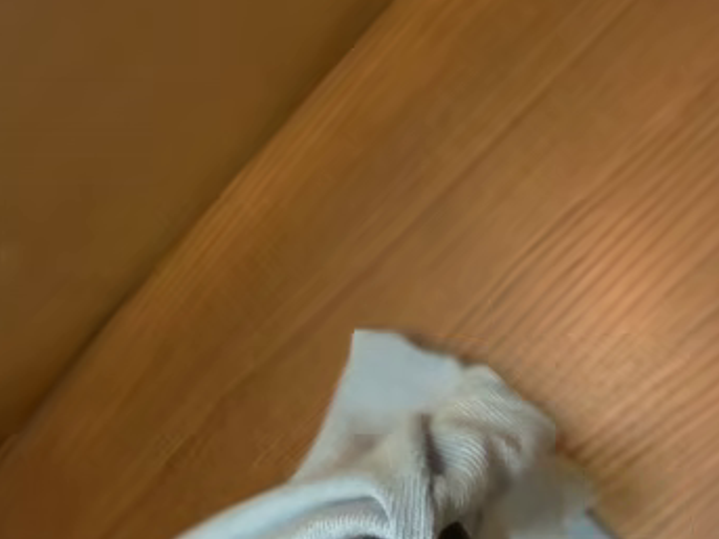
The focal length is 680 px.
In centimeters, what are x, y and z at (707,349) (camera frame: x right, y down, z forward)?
(21.8, 5.0, 40.6)

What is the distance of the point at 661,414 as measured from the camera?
410mm

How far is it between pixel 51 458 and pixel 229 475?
0.220 m

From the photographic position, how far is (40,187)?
0.539 metres

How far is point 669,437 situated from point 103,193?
46.7 cm

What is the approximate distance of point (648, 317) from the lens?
0.428 meters

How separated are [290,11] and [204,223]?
0.669ft

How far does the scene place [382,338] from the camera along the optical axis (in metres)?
0.522

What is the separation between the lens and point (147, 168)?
58.8cm

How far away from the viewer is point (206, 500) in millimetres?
569

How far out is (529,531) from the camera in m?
0.420

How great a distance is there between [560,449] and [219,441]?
0.289 meters

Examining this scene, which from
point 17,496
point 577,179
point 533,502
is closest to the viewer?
point 533,502

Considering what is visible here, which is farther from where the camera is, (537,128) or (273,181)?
(273,181)

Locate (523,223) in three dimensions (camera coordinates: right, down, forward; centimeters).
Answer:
(11.9, -3.3, 48.7)

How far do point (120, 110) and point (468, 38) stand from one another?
0.275m

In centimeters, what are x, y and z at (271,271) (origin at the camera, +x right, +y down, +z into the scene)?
(-7.4, 0.2, 59.2)

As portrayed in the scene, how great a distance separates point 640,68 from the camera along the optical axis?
0.471 metres

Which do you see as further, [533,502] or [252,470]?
[252,470]

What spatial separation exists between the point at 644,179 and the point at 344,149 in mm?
248

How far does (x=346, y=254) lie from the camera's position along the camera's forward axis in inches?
21.94

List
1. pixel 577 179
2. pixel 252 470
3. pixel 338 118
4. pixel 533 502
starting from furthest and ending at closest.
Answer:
pixel 338 118
pixel 252 470
pixel 577 179
pixel 533 502

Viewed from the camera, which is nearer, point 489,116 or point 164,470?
point 489,116
